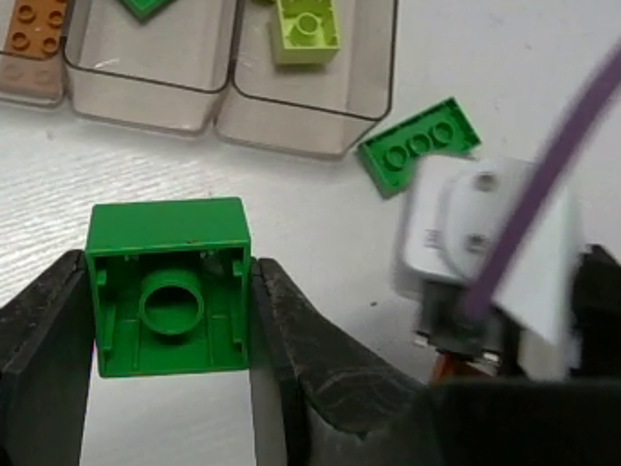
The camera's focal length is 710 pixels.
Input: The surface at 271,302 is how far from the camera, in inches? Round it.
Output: Approx. 4 in
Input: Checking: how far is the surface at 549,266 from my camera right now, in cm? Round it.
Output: Approx. 20 cm
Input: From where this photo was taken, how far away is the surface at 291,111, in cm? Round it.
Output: Approx. 34 cm
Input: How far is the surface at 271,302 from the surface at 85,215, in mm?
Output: Approx. 262 mm
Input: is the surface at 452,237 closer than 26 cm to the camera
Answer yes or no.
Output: Yes
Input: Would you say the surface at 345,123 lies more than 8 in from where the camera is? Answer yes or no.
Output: Yes
